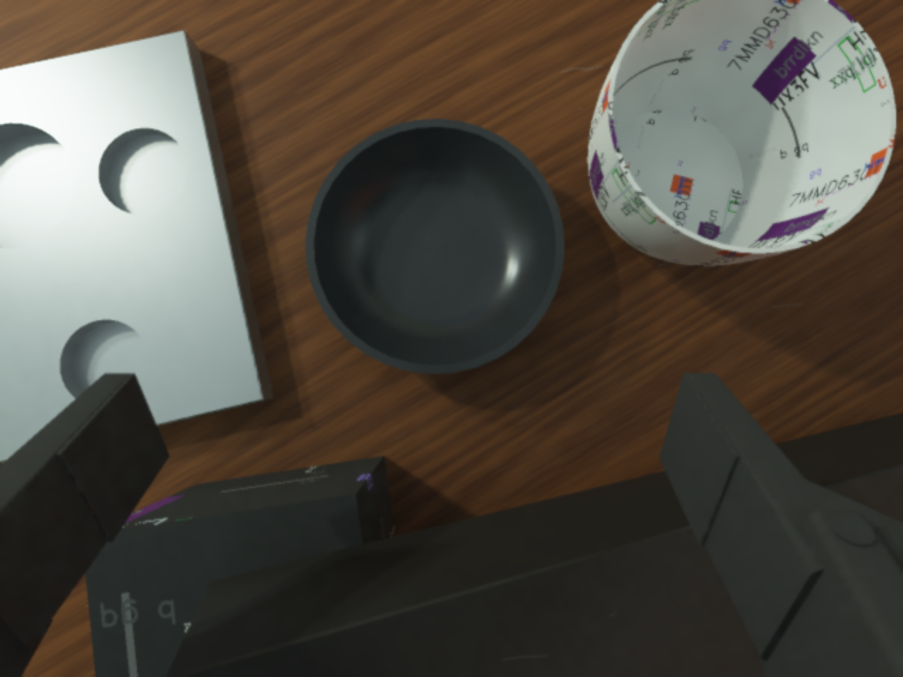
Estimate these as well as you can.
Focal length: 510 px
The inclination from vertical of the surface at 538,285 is 31 degrees.
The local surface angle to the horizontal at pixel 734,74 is 74 degrees.
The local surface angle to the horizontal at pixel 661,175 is 0 degrees.
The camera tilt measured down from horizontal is 86 degrees.
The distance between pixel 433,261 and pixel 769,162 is 130 millimetres.
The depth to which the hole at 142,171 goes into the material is 6 millimetres.
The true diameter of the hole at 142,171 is 34 millimetres.
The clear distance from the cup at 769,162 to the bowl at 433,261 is 13 millimetres.
